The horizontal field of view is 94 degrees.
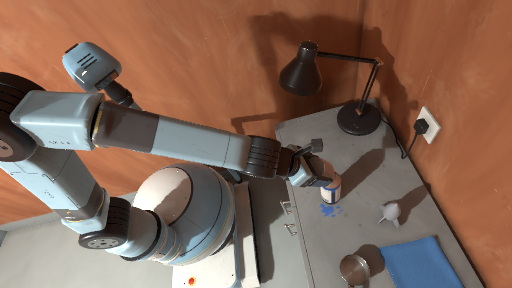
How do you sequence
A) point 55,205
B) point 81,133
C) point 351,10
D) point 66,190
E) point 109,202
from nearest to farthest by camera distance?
point 81,133
point 66,190
point 55,205
point 109,202
point 351,10

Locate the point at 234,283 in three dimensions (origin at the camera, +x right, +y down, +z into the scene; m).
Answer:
(-0.119, 0.772, 1.322)

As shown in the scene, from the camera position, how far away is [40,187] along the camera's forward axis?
1.621ft

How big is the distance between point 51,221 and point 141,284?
121.8 cm

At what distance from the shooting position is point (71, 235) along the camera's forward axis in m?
2.03

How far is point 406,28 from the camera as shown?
696mm

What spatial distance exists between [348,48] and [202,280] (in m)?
1.44

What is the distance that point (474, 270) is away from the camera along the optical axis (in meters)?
0.67

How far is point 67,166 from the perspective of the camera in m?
0.50

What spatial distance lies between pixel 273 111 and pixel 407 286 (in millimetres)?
952

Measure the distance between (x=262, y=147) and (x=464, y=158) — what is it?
0.52 meters

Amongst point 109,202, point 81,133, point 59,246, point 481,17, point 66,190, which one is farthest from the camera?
point 59,246

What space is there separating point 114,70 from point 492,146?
2.704ft

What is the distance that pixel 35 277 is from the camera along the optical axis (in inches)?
74.82

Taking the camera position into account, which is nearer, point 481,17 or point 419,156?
point 481,17

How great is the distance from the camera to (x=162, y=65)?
1025 mm

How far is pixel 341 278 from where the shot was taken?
2.360 ft

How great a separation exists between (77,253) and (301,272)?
1.78m

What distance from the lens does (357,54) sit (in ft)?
3.62

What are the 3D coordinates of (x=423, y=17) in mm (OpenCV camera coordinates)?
(429, -324, 611)

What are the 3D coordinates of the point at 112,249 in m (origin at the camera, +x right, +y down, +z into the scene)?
(-0.483, 0.355, 0.804)

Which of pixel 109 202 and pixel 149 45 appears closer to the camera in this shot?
pixel 109 202

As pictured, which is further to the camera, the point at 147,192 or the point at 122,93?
the point at 147,192
